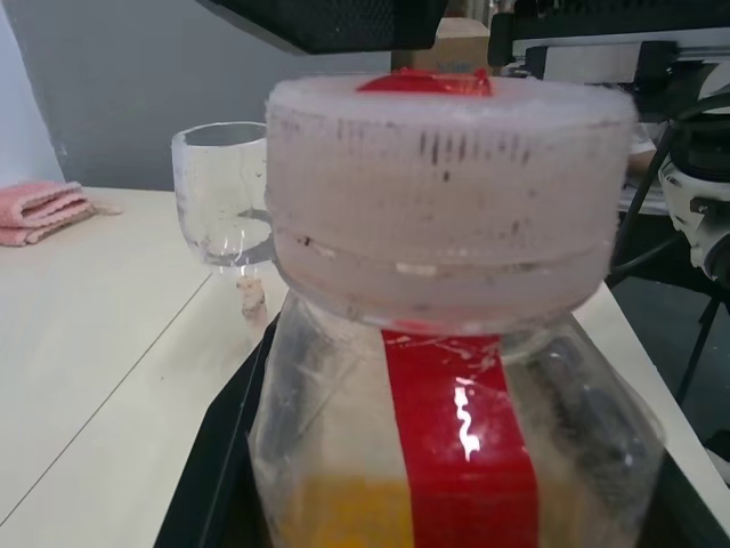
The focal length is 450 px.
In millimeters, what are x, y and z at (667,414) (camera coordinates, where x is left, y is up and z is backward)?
(-199, -93, -295)

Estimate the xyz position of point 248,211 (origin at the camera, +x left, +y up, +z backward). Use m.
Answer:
(0.070, 0.037, -0.259)

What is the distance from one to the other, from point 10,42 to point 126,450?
718 millimetres

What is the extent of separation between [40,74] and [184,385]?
2.182 feet

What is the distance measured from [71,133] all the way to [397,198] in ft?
2.881

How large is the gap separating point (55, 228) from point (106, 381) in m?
0.344

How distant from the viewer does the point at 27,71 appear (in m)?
0.693

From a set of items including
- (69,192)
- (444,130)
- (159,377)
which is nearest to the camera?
(444,130)

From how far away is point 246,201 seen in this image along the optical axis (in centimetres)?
25.7

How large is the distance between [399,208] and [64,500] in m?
0.287

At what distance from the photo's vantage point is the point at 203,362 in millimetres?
346

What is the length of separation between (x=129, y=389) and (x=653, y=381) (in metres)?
0.378

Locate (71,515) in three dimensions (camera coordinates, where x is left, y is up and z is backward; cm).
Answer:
(16.1, -13.0, -23.7)

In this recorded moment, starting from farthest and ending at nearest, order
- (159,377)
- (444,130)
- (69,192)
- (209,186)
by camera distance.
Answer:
(69,192)
(159,377)
(209,186)
(444,130)

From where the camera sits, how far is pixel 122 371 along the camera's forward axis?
1.102 ft

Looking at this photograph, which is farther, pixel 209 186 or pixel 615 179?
pixel 209 186

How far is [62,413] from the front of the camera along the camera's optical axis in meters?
0.299

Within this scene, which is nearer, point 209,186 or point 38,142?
point 209,186

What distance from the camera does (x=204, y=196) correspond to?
24.3 cm

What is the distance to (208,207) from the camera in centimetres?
24.6

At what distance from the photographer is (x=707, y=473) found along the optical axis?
9.99 inches

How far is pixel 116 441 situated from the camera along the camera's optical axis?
0.280m

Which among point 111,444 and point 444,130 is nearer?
point 444,130
